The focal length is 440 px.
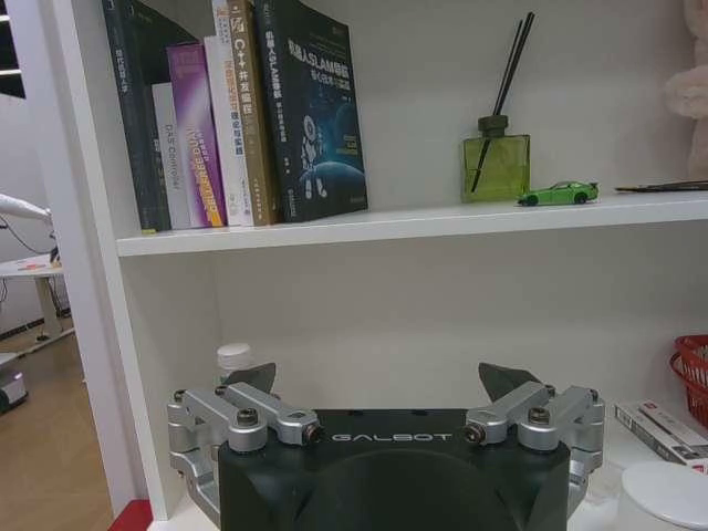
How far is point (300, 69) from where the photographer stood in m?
0.500

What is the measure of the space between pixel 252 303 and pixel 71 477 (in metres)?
1.744

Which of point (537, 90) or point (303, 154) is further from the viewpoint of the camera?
point (537, 90)

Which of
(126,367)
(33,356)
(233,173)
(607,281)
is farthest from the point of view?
(33,356)

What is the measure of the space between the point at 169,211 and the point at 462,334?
0.467 meters

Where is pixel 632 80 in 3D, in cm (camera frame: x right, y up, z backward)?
(38.8, 27.0, -60.9)

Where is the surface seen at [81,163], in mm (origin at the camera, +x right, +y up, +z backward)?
(-377, 149, -593)

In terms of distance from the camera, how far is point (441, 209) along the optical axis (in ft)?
1.801

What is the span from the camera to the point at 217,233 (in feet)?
1.463

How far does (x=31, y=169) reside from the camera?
12.749ft

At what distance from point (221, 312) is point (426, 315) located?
335 mm

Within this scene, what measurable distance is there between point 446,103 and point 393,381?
442 millimetres

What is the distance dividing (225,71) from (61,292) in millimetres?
3949

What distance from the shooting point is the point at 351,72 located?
24.11 inches

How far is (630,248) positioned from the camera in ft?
2.151

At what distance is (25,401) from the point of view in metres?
2.592

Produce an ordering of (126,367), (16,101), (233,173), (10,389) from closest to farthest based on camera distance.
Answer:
(126,367) < (233,173) < (10,389) < (16,101)

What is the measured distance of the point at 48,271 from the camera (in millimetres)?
2676

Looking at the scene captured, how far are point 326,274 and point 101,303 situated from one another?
383 mm

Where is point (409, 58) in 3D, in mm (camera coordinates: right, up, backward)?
(76, 305, -619)

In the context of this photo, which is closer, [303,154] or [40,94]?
[303,154]

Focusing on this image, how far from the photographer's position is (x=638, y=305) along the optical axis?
0.672 metres

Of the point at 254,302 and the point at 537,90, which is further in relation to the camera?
the point at 254,302
